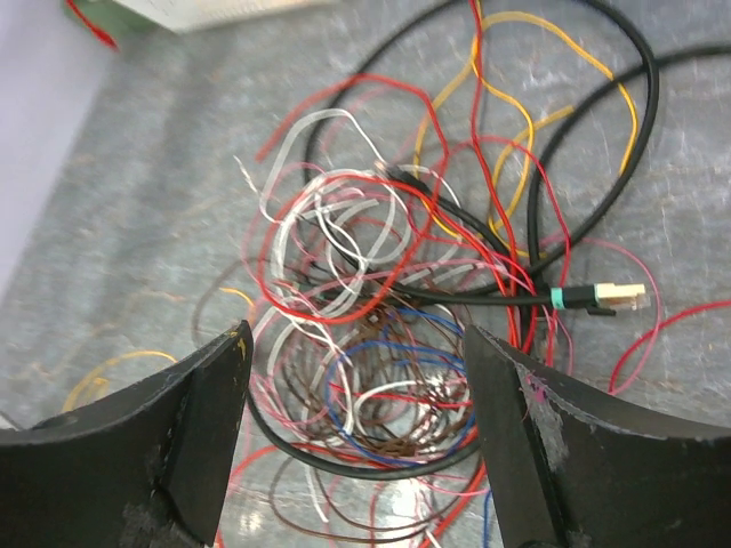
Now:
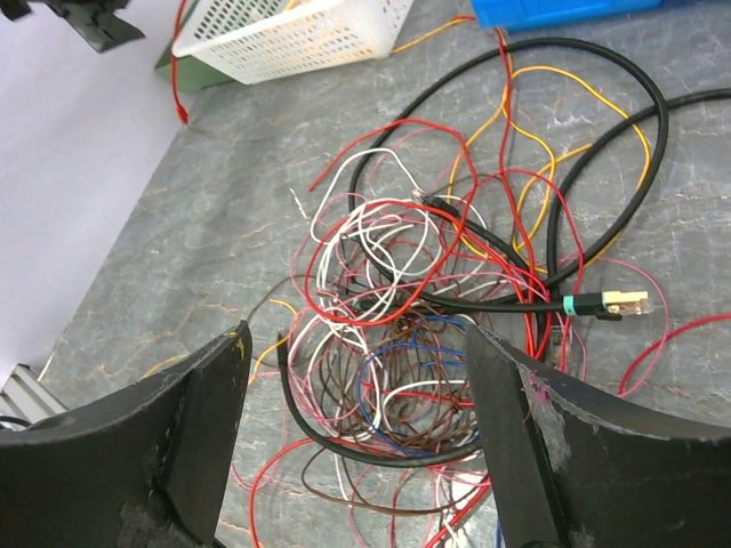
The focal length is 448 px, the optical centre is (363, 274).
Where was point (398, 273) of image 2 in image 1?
[364, 261]
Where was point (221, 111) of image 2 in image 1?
[148, 63]
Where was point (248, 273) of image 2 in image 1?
[194, 256]
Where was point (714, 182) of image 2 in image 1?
[707, 152]
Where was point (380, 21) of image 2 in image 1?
out of view
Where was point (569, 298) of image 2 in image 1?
[557, 291]
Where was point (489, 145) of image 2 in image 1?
[458, 107]
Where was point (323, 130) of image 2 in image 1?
[269, 88]
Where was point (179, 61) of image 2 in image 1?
[94, 4]
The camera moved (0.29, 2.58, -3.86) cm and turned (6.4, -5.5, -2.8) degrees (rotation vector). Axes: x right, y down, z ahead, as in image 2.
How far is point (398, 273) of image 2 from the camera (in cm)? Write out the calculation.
In image 1: (364, 261)
Lens distortion: small
Corrected for the turn = (364, 261) rotated by (-6.4, 5.5, 2.8) degrees = (407, 312)
Disparity in y = 312 - 273 = 39 px
Pixels from centre = 312 - 274 = 38 px
Depth = (focal length · move down - pixels from centre · move ahead) / disparity = (448 · 2.58 - 38 · (-3.86)) / 39 = (1155.84 - (-146.68)) / 39 = 1302.52 / 39 = 33.4 cm
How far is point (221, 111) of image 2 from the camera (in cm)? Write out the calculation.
In image 1: (148, 63)
Lens distortion: small
Corrected for the turn = (148, 63) rotated by (-6.4, 5.5, 2.8) degrees = (215, 120)
Disparity in y = 120 - 111 = 9 px, too small to triangulate
Depth ≈ 69.2 cm
